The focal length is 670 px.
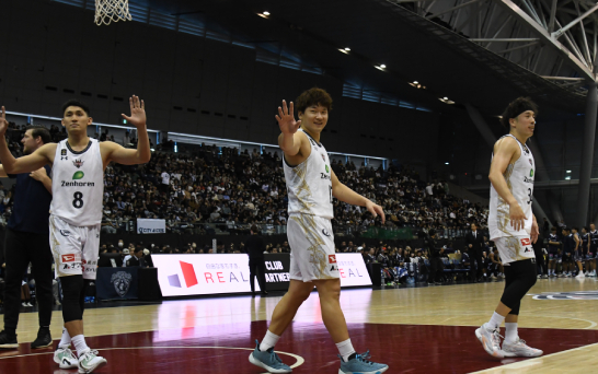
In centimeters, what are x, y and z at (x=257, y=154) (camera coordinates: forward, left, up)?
(3736, 230, 181)

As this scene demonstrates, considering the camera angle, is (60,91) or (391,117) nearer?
(60,91)

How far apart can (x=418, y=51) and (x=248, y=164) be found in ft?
34.3

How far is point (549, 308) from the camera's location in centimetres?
1054

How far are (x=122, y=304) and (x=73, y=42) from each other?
21277mm

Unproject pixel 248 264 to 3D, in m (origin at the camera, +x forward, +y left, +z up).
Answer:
(18.12, 1.38, -2.09)

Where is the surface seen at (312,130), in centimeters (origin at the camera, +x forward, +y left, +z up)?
(509, -10, 43)

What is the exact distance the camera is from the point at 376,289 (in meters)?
20.0

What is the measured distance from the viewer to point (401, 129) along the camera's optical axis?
49002 mm

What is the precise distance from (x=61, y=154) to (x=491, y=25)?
29.6 m

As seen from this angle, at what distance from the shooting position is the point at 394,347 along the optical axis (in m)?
6.23

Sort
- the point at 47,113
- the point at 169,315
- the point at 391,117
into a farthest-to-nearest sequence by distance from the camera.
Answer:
the point at 391,117
the point at 47,113
the point at 169,315

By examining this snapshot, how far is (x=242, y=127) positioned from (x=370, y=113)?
11282 millimetres

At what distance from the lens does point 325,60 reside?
39440 millimetres

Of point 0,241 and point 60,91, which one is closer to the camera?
point 0,241

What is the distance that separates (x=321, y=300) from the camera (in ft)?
15.8

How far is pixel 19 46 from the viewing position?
3032 cm

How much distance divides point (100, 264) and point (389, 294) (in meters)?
7.11

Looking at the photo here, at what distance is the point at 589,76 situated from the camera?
34438mm

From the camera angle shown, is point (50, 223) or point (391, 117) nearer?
point (50, 223)

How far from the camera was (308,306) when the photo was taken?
496 inches

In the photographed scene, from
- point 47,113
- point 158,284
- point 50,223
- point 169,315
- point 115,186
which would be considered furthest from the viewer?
point 47,113

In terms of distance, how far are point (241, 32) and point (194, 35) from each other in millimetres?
2518
